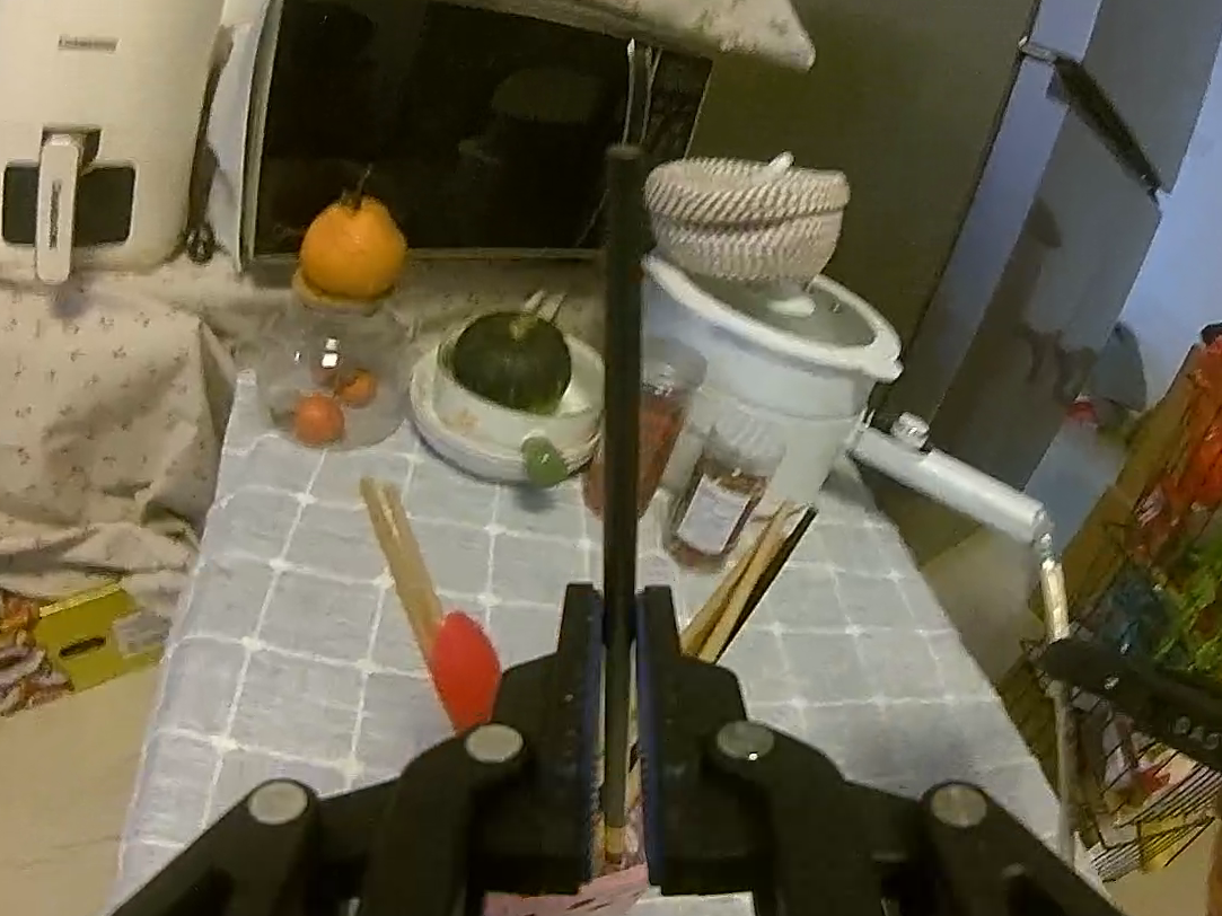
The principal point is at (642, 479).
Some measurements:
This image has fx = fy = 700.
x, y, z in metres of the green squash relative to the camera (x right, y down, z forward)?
[-0.082, -0.056, 0.544]
